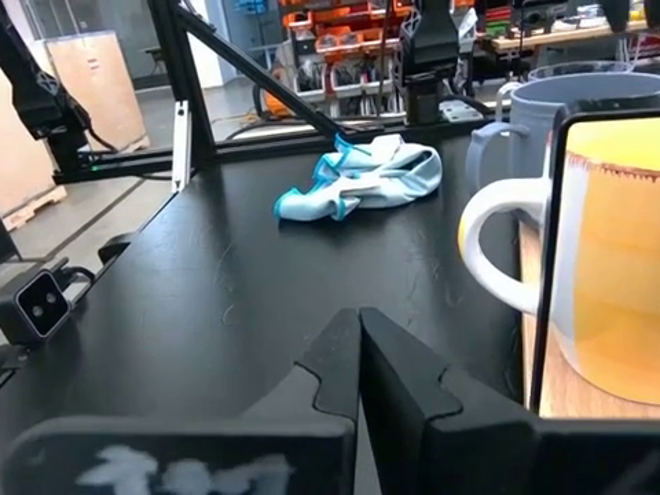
What is the direct line distance between the spot at pixel x=156, y=28 and the spot at pixel x=517, y=197? Report lengths in meters. Return JSON.

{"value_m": 0.606}

Of the two, the spot at pixel x=282, y=216 and the spot at pixel x=63, y=180, which is closest to the camera? Return JSON.

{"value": "spot at pixel x=282, y=216"}

Depth reading at the spot at pixel x=565, y=91? Report lengths in meters. Return JSON.

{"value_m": 0.312}

